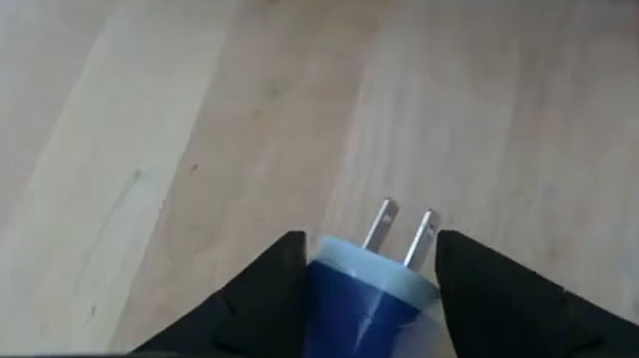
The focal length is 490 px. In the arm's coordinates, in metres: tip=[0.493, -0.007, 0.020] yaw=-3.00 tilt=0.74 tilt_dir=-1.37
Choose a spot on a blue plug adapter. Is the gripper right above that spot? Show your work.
Blue plug adapter: at (357, 315)
Where the gripper would land: (369, 247)
Gap right in the picture ~ -0.003 m
Gap up in the picture ~ -0.016 m
Picture right, in the arm's axes = (cos(yaw), sin(yaw)) = (cos(-3.00), sin(-3.00)) = (-0.990, -0.141)
Picture up, in the arm's axes = (-sin(yaw), cos(yaw)) = (0.141, -0.990)
Move = gap right * picture right + gap up * picture up = -0.003 * (-0.990, -0.141) + (-0.016) * (0.141, -0.990) = (0.001, 0.016) m
New position = tip + move = (0.493, -0.007) + (0.001, 0.016) = (0.494, 0.009) m
Length of the move = sqrt(0.001**2 + 0.016**2) = 0.016 m
Lined up (within 0.02 m)? 0.016 < 0.02, so yes
